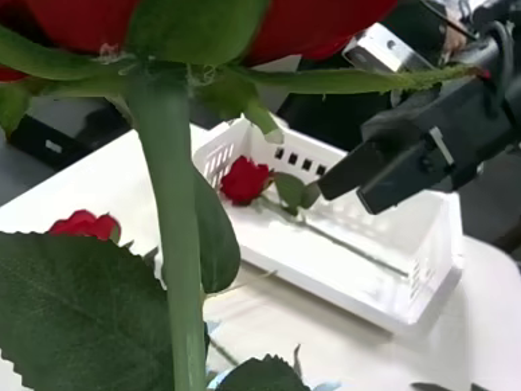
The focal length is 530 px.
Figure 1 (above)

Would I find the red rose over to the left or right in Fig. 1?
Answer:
left
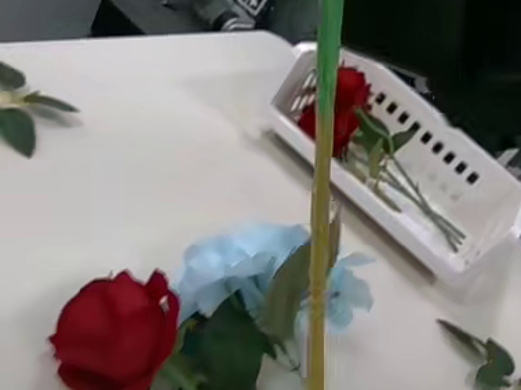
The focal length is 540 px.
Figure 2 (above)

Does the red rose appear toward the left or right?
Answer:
left
